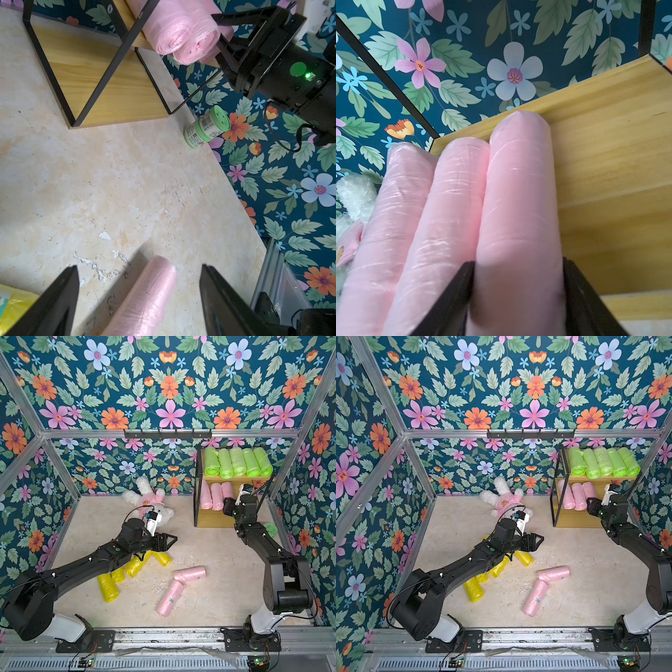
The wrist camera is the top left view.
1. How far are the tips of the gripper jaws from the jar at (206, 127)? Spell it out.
four hundred fifty millimetres
